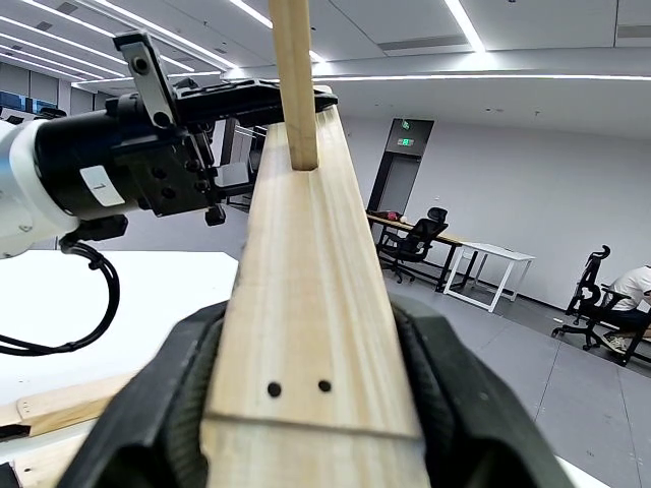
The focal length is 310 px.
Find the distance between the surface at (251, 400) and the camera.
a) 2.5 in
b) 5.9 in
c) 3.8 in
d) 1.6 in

a)

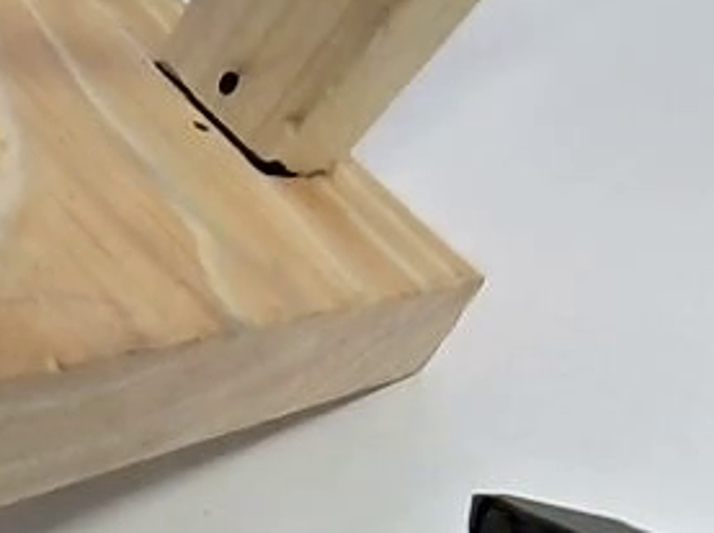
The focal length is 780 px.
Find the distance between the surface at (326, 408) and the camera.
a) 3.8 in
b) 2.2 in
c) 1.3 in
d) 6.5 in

d)

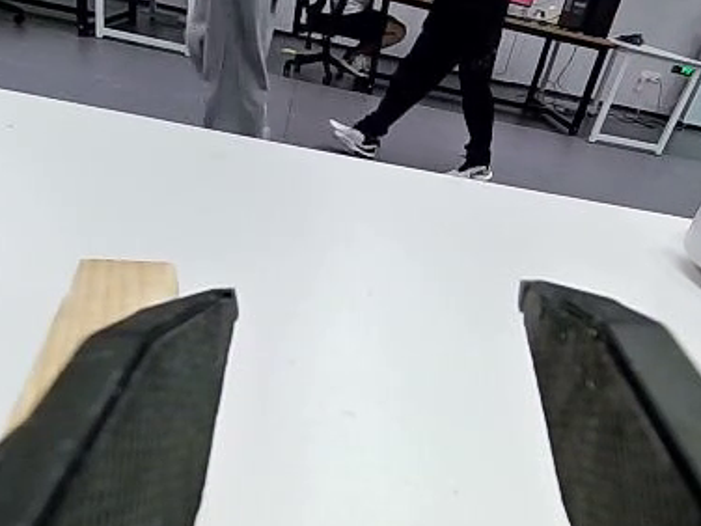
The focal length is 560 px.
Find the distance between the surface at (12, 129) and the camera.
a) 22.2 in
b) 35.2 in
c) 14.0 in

c)

